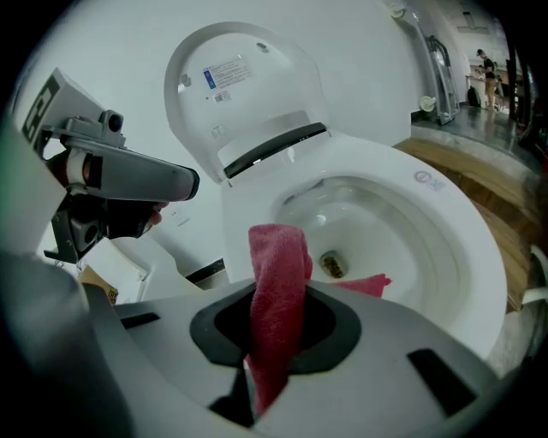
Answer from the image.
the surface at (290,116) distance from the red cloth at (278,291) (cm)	44.8
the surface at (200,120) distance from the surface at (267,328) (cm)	47.3
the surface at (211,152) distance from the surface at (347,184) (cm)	39.1
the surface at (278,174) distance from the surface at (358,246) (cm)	29.6
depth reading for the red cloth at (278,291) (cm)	6.8
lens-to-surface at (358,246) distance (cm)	32.9
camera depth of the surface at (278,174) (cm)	29.5
